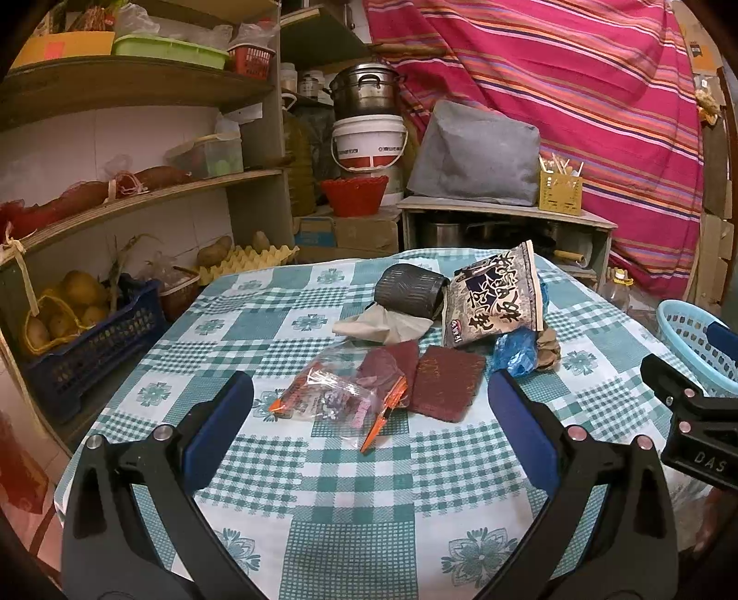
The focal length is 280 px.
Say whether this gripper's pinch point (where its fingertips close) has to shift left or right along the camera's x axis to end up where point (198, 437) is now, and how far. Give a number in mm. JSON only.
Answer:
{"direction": "left", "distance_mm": 49}

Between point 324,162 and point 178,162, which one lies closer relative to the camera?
point 178,162

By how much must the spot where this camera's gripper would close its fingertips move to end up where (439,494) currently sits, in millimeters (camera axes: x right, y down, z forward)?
(48, 101, 23)

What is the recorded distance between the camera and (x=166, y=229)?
0.679m

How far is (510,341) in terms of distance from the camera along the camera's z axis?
245 millimetres

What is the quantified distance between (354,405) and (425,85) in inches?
52.50

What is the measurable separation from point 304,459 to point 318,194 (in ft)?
3.706

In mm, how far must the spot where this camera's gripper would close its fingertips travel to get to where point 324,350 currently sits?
199

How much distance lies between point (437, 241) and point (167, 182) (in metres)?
0.872

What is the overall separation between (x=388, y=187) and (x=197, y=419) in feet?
3.649

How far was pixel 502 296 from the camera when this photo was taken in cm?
25.2

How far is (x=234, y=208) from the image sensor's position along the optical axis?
3.040ft

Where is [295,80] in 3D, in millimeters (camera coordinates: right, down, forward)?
(-320, -929, 958)

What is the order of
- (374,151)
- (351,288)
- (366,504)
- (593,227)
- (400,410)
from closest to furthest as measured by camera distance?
(366,504) → (400,410) → (351,288) → (593,227) → (374,151)

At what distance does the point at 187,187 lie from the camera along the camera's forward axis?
1.589 ft

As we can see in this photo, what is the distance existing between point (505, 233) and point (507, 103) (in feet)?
1.912

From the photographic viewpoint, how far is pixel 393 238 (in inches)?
31.93

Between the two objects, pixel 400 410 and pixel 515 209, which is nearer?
pixel 400 410

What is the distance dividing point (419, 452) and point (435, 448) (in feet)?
0.044

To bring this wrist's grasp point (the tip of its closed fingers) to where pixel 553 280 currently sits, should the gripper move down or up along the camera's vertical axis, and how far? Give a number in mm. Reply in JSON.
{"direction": "up", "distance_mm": 59}

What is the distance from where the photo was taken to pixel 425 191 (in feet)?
3.445

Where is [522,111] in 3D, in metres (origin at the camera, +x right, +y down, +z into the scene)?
(0.650, -0.771, 0.894)

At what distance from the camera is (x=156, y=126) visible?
1.776ft

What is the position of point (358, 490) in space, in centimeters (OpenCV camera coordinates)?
(-0.7, 13.6, 16.3)

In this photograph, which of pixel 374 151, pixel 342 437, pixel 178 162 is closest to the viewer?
pixel 342 437

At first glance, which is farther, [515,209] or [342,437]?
[515,209]

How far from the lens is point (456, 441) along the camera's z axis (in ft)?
0.638
